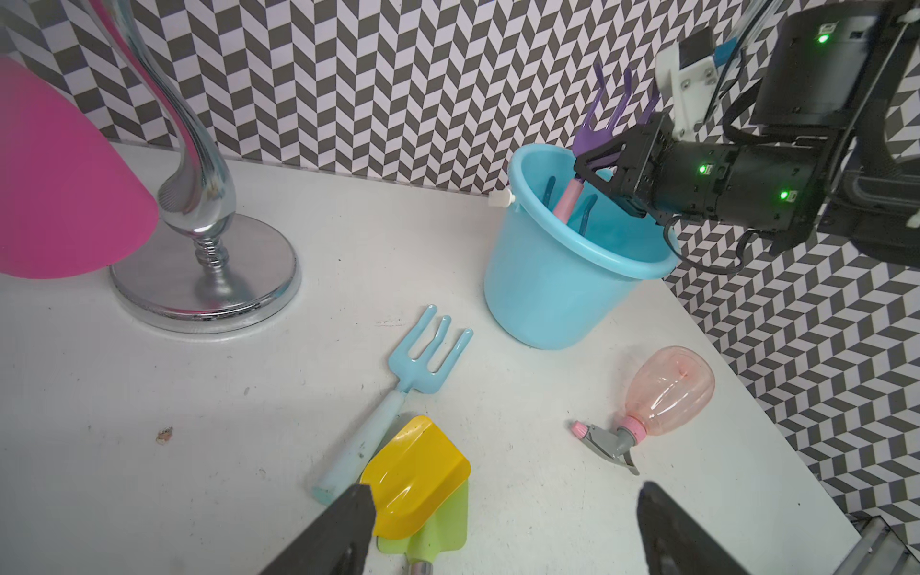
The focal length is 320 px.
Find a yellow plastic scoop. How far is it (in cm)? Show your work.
Pixel: (419, 468)
Endpoints: (378, 453), (435, 510)
Size in the image = √((435 − 378)² + (510 − 453)²) = 81 px
Physical size ≈ 6.8 cm
Depth = focal length × physical size / size in the image = 320 × 6.8 / 81 = 26.9 cm
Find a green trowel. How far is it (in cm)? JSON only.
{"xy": [442, 535], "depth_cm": 27.2}
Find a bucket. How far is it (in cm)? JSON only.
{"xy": [560, 276], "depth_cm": 34.3}
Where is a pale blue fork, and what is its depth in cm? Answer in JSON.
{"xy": [423, 380], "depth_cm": 35.0}
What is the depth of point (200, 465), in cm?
24.6
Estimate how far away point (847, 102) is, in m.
0.201
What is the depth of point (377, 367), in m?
0.347
